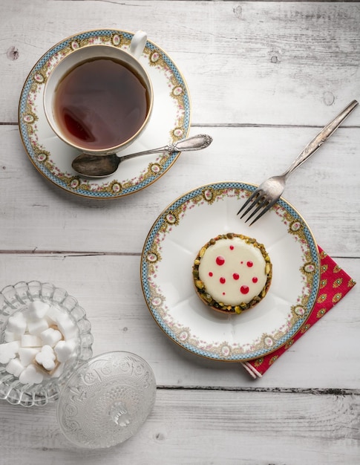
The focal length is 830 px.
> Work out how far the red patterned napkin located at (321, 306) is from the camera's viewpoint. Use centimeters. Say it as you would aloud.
seventy-eight centimetres
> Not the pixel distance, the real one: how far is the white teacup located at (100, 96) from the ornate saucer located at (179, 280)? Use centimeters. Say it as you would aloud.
eighteen centimetres
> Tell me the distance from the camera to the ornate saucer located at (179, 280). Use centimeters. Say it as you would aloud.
seventy-seven centimetres
